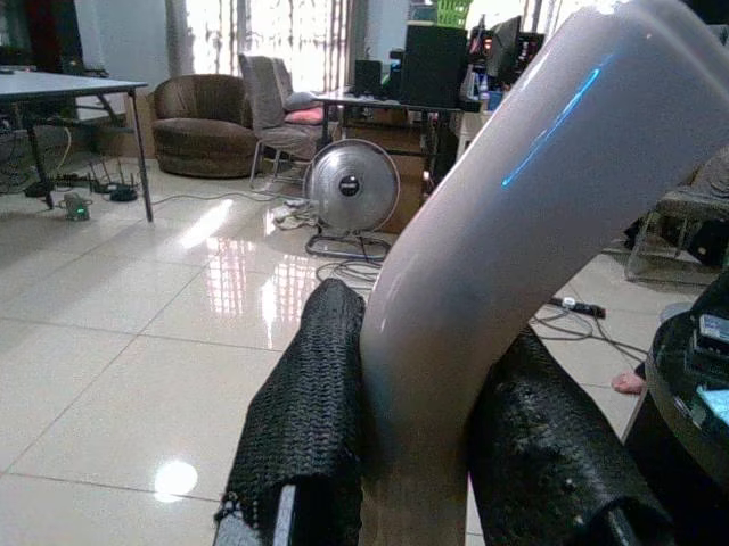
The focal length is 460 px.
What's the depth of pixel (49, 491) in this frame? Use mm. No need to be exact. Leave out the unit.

889

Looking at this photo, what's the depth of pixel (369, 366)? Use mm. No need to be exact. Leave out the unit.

73

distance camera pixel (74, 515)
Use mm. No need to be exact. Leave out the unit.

846

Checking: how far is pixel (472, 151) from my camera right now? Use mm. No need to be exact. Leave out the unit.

69

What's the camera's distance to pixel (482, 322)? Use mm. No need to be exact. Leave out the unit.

63

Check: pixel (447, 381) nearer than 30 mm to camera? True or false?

False

